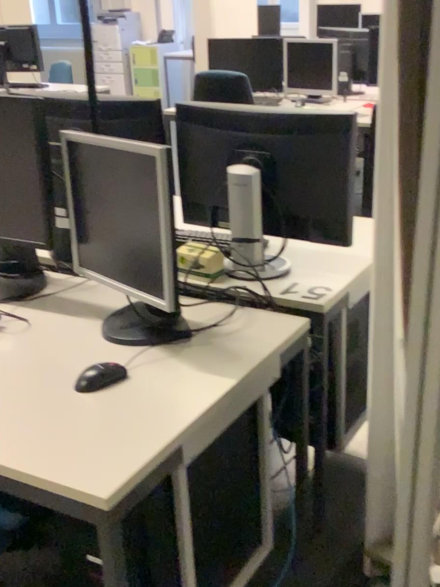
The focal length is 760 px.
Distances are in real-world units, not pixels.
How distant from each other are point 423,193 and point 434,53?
0.56ft

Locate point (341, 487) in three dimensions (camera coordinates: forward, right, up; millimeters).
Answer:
(2180, 353, -567)

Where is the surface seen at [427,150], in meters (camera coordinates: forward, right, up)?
(0.94, 0.26, 0.18)

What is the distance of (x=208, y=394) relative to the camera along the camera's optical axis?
5.00 ft

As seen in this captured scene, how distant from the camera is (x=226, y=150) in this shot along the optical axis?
2124 mm

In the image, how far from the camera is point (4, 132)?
6.19 ft

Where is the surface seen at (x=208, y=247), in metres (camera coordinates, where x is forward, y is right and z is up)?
(2.21, -0.03, 0.13)

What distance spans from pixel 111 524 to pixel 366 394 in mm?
840

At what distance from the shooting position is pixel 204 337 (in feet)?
5.81

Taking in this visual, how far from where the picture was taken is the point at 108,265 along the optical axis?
1787 millimetres

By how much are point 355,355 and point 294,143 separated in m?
0.66

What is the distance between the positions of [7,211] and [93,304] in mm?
315

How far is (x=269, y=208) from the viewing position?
2118 mm

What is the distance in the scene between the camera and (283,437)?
197 centimetres

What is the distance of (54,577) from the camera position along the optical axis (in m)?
2.07

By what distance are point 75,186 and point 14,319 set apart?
368 millimetres

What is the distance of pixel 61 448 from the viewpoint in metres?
1.37

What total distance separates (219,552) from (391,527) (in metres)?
0.45
